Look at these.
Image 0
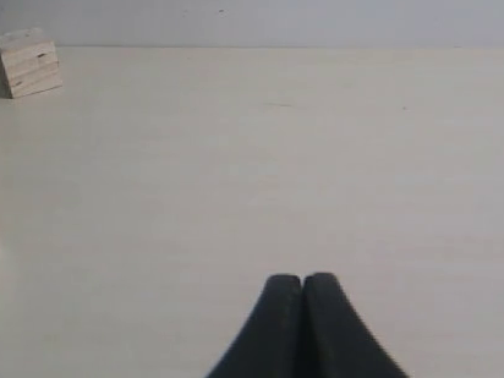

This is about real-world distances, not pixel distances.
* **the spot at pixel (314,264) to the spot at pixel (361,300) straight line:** 4.1 cm
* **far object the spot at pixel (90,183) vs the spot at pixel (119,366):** The spot at pixel (90,183)
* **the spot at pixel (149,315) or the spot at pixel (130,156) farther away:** The spot at pixel (130,156)
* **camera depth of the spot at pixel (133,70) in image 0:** 64.4 cm
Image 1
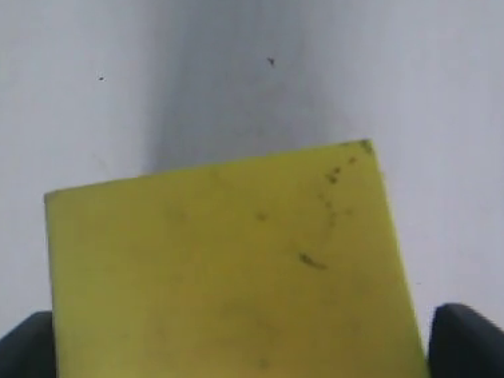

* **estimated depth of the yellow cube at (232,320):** 11.1 cm
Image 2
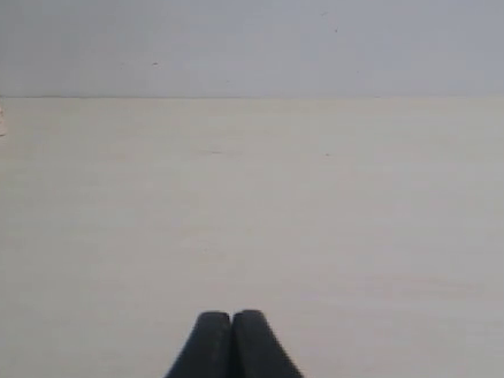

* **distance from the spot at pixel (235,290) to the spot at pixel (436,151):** 28.6 cm
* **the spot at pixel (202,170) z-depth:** 54.1 cm
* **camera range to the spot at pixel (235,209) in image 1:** 11.6 cm
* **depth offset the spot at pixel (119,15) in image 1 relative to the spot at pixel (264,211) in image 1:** 16.3 cm
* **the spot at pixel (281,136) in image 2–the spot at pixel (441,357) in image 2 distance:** 30.9 cm
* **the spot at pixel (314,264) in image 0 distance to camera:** 38.8 cm
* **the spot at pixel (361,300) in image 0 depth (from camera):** 36.1 cm
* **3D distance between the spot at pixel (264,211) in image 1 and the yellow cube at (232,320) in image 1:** 2.0 cm
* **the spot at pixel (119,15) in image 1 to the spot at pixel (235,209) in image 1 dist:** 18.8 cm
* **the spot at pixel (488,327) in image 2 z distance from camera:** 37.0 cm
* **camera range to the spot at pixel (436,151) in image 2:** 57.5 cm
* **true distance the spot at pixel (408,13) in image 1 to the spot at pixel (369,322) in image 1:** 19.9 cm
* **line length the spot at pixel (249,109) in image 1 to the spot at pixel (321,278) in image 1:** 16.2 cm
